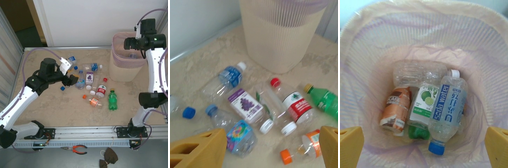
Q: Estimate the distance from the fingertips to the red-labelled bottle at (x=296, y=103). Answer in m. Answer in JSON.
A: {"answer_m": 0.279}
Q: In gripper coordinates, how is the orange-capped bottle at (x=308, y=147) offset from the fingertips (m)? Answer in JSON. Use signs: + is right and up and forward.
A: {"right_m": 0.089, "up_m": -0.205, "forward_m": 0.153}
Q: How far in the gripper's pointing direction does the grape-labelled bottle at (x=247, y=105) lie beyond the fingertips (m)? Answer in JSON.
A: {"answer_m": 0.242}
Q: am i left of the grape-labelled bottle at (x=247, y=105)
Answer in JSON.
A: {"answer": false}
